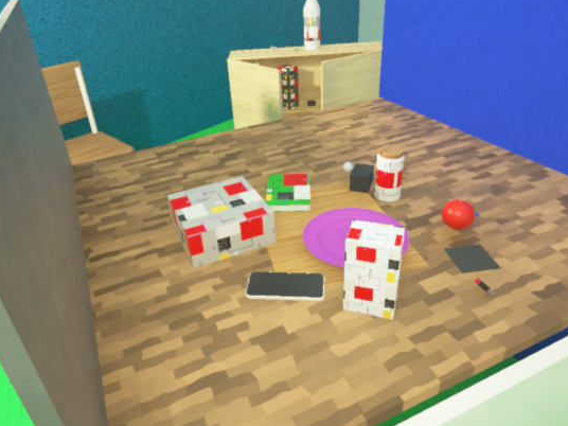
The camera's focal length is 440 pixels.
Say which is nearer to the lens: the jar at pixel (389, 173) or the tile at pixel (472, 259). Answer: The tile.
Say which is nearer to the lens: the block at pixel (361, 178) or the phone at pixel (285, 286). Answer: The phone.
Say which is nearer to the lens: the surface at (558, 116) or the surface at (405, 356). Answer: The surface at (405, 356).
